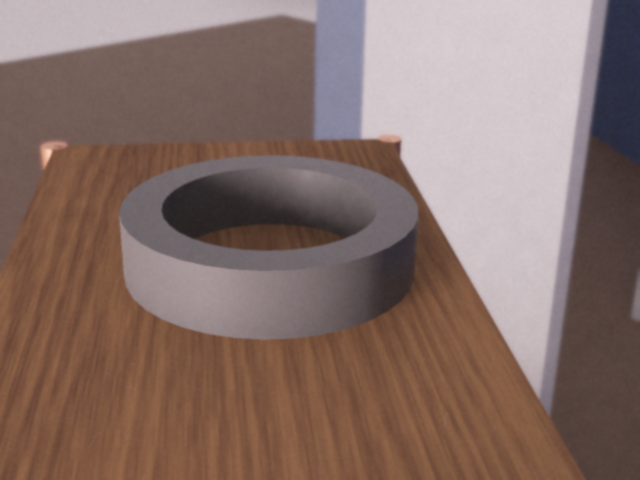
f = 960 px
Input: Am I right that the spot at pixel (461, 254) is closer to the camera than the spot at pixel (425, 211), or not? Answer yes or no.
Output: no
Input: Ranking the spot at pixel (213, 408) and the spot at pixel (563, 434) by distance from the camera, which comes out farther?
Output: spot at pixel (563, 434)
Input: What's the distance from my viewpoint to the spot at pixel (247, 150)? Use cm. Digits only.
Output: 46.3
